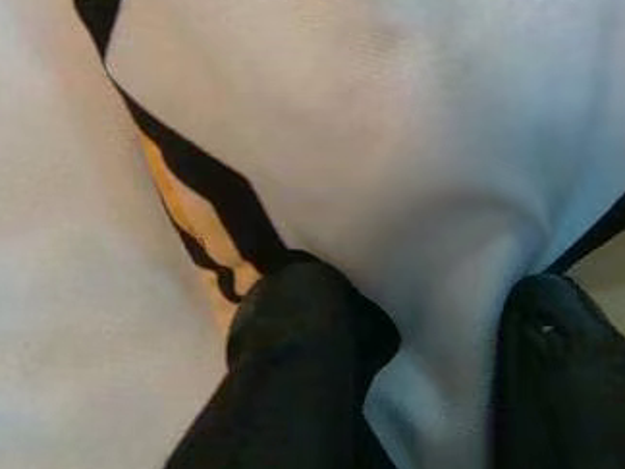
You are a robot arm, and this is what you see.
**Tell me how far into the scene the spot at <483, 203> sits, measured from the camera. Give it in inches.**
Looks like 3.0 in.

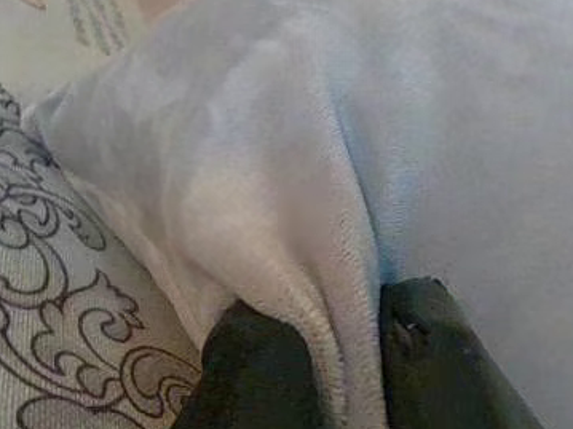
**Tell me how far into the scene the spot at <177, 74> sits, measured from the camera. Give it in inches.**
Looks like 6.3 in.

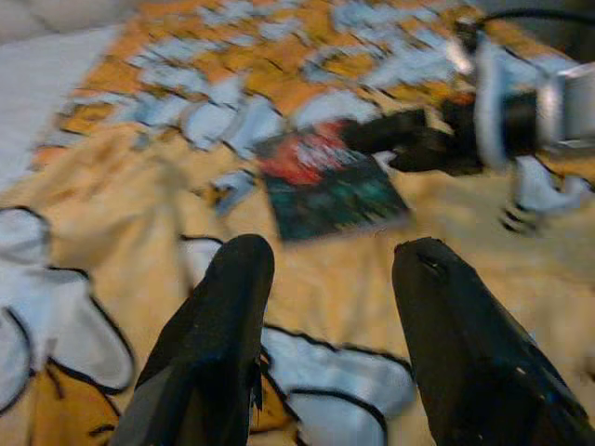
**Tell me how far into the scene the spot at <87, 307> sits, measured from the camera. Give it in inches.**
Looks like 11.7 in.

